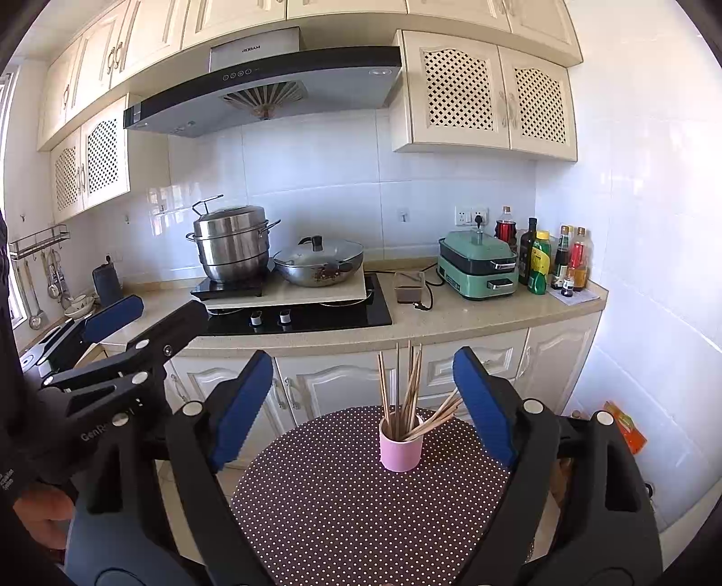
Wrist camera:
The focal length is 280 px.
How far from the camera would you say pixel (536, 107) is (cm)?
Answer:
74.0 cm.
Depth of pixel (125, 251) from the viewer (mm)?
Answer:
1140 mm.
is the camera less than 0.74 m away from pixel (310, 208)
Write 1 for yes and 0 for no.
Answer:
0
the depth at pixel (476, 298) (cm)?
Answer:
88.5 cm.
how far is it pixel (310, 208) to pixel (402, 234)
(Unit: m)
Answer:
0.411 m.
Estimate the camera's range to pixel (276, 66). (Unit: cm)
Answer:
52.6 cm.
